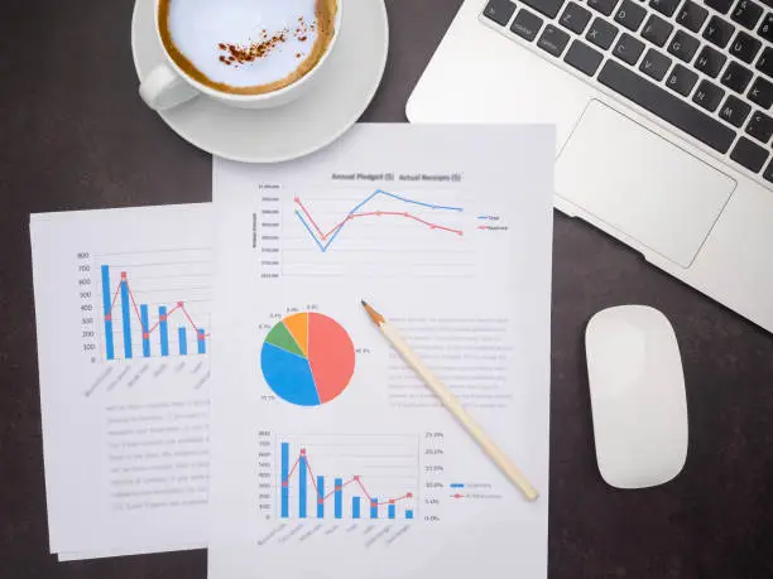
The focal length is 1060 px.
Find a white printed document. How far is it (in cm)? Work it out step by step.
Position in the image: (124, 376)
Edge pixels: (124, 210), (126, 553)
Apparent size = sqrt((126 - 124)^2 + (553 - 210)^2) = 343 px
True size: about 22.1 cm
Depth = focal length * true size / apparent size = 1060 * 22.1 / 343 = 68.3 cm
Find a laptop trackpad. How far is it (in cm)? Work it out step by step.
Position in the image: (641, 183)
Edge pixels: (570, 139), (710, 227)
Apparent size = sqrt((710 - 570)^2 + (227 - 139)^2) = 165 px
True size: about 10.3 cm
Depth = focal length * true size / apparent size = 1060 * 10.3 / 165 = 66.2 cm
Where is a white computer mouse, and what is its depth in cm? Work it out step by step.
Position in the image: (637, 396)
Edge pixels: (627, 305), (644, 487)
Apparent size = sqrt((644 - 627)^2 + (487 - 305)^2) = 183 px
True size: about 11.3 cm
Depth = focal length * true size / apparent size = 1060 * 11.3 / 183 = 65.5 cm
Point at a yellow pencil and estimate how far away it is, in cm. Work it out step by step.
Position in the image: (451, 403)
Edge pixels: (363, 302), (534, 498)
Apparent size = sqrt((534 - 363)^2 + (498 - 302)^2) = 260 px
True size: about 16.5 cm
Depth = focal length * true size / apparent size = 1060 * 16.5 / 260 = 67.3 cm
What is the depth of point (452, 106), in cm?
66.8
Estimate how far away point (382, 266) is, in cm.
68.1
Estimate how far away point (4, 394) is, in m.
0.688
